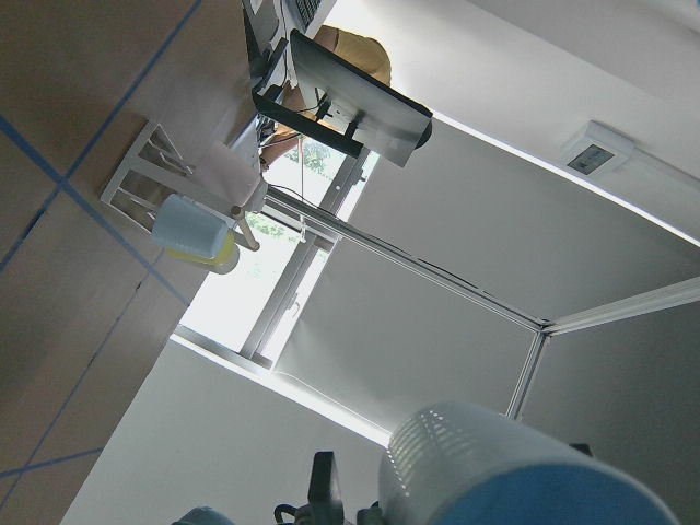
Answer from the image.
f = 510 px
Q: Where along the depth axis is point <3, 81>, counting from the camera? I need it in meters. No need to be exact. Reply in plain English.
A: The z-distance from the camera to point <3, 81> is 0.44 m.
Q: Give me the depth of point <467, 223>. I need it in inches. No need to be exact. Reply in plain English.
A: From where the picture was taken, point <467, 223> is about 110 in away.
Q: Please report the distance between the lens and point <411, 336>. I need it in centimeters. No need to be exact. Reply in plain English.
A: The z-distance from the camera to point <411, 336> is 260 cm.
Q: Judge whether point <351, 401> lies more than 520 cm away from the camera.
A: Nope
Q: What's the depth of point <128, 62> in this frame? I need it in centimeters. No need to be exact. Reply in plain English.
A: The camera sees point <128, 62> at a depth of 60 cm.
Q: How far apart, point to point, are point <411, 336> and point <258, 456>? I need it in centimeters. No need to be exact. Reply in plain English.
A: A string stretched from point <411, 336> to point <258, 456> would measure 94 cm.
